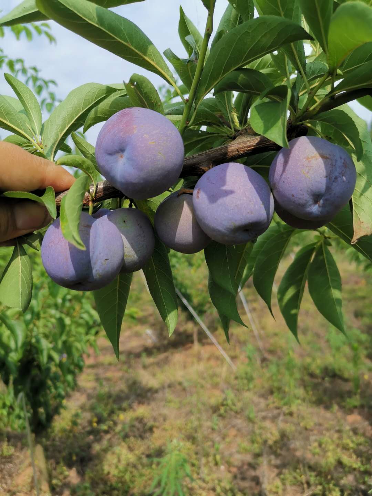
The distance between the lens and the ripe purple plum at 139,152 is 30.2 cm.
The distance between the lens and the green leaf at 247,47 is 30.8 cm.
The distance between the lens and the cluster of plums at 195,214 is 32.6 cm.
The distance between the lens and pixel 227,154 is 33.8 cm.
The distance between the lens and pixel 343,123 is 32.0 cm.
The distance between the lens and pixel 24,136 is 39.5 cm.
